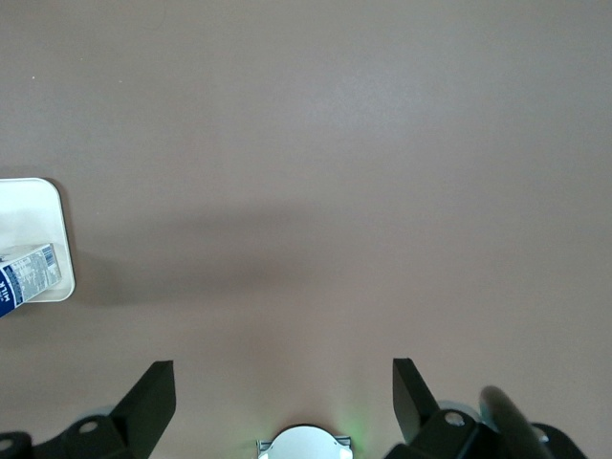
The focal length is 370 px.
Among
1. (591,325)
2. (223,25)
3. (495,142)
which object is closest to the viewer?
(223,25)

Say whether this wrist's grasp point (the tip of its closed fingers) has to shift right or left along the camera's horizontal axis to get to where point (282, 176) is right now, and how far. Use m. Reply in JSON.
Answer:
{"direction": "left", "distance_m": 0.032}

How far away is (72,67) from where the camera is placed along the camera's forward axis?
1.910 ft

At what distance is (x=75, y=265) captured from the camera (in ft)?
2.143

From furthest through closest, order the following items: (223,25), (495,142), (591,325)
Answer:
(591,325), (495,142), (223,25)

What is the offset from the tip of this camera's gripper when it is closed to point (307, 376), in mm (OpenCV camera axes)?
(9, 217, 538)

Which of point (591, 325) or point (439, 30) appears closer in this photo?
point (439, 30)

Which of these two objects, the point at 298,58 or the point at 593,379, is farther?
the point at 593,379

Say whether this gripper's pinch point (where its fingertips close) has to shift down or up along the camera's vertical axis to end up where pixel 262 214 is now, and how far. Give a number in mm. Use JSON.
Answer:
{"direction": "up", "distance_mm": 88}

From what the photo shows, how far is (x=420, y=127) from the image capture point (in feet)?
1.973

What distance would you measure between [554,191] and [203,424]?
2.548 feet

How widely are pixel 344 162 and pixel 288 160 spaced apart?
0.093 m

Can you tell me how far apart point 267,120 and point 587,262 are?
2.009 ft

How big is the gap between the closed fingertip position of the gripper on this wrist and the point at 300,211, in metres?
0.477

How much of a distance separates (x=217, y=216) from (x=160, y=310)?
0.681 ft

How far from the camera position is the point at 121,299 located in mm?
667

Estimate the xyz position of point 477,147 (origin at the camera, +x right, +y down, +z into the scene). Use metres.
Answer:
(0.280, -0.138, 0.608)

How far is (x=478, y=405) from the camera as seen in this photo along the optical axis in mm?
718

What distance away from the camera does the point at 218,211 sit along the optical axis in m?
0.632

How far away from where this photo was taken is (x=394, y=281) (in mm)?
659

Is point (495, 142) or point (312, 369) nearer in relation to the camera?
point (495, 142)

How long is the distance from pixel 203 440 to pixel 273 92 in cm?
67.4

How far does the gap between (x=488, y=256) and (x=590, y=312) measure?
0.744ft

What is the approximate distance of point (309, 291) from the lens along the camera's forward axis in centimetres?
66.4

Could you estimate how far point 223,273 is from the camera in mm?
656

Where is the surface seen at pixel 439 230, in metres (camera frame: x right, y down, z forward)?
(0.227, 0.000, 0.639)

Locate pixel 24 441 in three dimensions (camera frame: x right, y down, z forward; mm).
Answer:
(-75, 56, 97)
